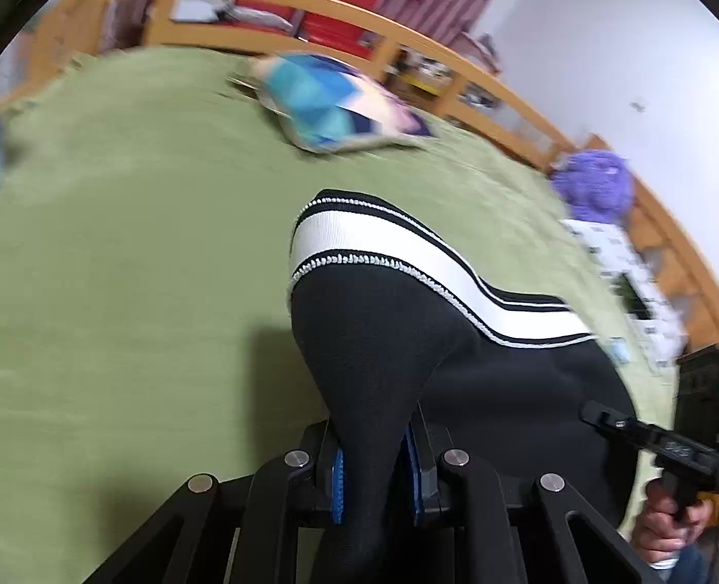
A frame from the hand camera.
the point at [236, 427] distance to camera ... 7.3 inches
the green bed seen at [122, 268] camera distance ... 8.6 inches
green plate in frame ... false
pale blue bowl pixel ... not visible
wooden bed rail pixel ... [455, 63]
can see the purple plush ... true
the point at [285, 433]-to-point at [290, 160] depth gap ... 8.7 inches
